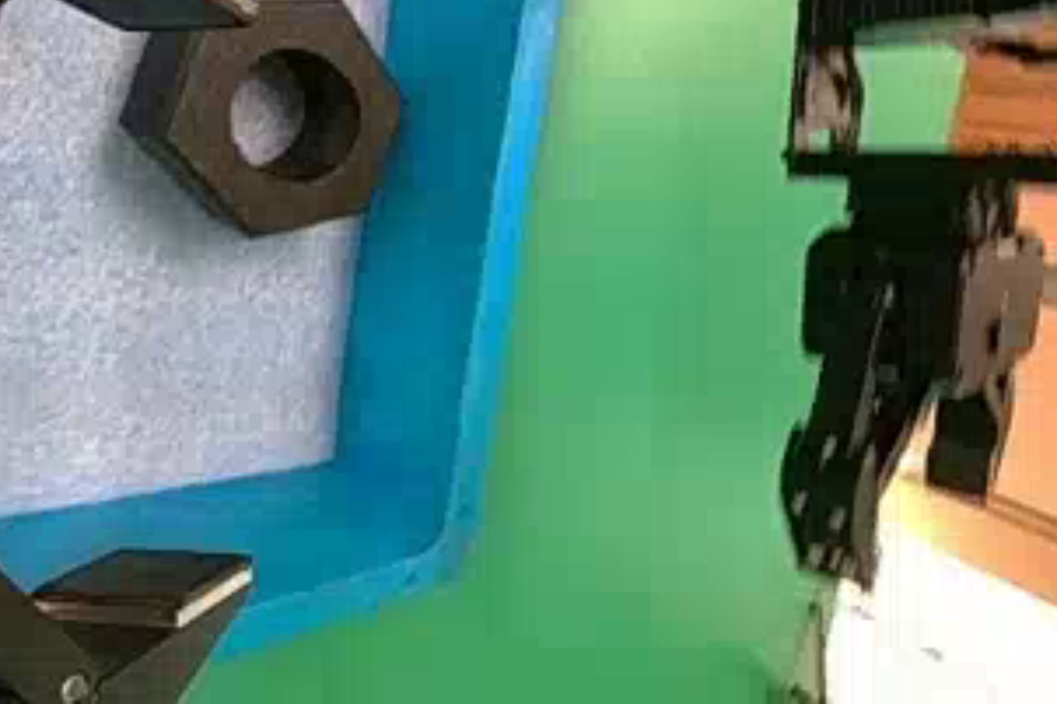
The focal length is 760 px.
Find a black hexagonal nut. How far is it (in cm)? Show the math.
Position in the image: (313, 187)
Edge pixels: (156, 156), (389, 81)
Size in pixels = √((389 − 156)² + (156 − 81)²) = 245 px
Real size ≈ 9.6 cm
Depth = focal length × real size / size in pixels = 760 × 9.6 / 245 = 29.8 cm
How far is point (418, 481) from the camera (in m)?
0.344
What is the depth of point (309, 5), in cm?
29.2
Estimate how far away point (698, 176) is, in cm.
56.7
